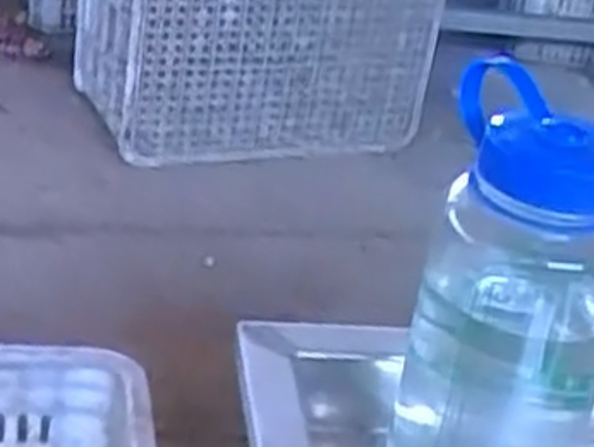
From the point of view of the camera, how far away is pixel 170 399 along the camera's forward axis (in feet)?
3.968

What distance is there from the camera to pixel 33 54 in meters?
2.020

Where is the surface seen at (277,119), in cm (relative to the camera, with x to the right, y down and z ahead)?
(-3.1, -16.3, 179.1)

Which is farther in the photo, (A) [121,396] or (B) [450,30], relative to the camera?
(B) [450,30]

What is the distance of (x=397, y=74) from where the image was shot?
5.927 feet

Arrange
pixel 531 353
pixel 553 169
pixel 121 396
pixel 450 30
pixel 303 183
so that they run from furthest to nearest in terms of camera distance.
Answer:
pixel 450 30 → pixel 303 183 → pixel 121 396 → pixel 531 353 → pixel 553 169

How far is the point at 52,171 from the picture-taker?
1679 mm

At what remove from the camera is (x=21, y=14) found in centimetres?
214.6

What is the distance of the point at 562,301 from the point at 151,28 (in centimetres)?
118.1

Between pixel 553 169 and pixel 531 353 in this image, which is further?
pixel 531 353

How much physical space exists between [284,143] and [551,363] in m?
1.268

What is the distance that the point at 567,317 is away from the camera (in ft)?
1.805

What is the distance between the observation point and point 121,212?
160.1 cm

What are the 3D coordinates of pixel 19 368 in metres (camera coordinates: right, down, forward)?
(-0.208, 0.109, 0.854)

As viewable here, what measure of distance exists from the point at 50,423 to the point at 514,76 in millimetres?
498

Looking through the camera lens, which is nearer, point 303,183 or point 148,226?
point 148,226

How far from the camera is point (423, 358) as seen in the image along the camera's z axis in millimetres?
619

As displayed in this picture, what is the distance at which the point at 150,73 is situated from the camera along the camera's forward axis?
1.698 metres

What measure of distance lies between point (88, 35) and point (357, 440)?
1.328 m

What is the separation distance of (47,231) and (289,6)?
0.481 meters

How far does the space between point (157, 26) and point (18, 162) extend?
29.4 centimetres

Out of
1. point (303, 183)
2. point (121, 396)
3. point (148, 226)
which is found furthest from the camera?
point (303, 183)

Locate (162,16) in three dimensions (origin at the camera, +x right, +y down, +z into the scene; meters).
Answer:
(-0.193, -0.297, 1.628)
